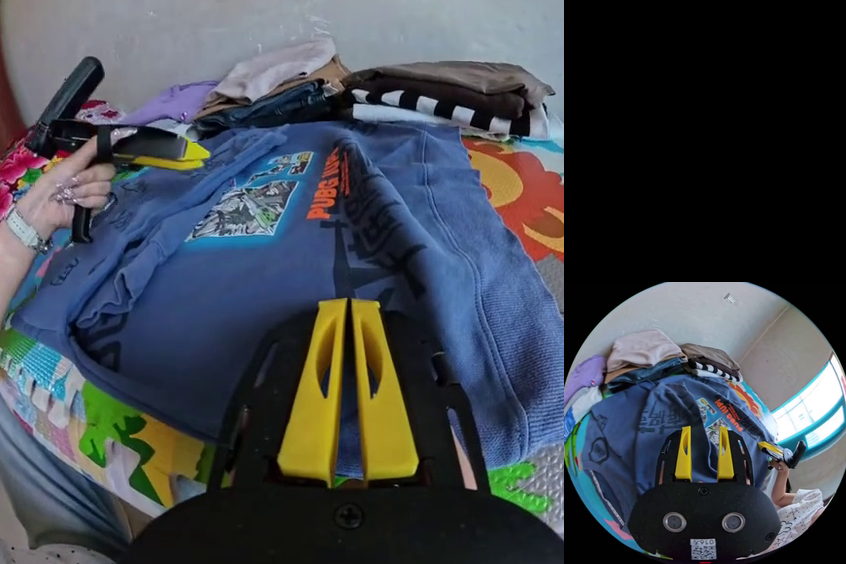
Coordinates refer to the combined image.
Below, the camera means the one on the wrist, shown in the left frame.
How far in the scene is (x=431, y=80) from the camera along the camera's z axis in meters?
0.350

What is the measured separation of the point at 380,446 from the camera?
5.6cm

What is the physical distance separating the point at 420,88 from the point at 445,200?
303 millimetres

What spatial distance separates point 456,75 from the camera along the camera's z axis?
0.346 metres

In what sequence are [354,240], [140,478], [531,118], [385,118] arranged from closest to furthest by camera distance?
[140,478] < [354,240] < [531,118] < [385,118]

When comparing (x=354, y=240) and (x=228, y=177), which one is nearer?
(x=354, y=240)

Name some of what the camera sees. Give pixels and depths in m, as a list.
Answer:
- printed graphic [252, 211]: 0.300 m

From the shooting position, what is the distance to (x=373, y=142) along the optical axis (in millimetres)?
354

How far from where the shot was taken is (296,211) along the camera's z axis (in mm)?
280

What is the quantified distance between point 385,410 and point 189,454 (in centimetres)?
14.2

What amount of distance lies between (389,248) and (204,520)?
18.7 centimetres

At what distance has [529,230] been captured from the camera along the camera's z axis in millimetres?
178

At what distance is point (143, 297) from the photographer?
0.256 m

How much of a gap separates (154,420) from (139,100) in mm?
1110

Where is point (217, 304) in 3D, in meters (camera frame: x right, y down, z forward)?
(-0.052, 0.017, 0.218)

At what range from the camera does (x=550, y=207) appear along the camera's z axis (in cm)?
19.0

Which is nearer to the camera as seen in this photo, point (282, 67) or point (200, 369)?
point (200, 369)

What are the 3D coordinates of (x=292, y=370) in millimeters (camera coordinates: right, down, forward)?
(3, 27, 83)
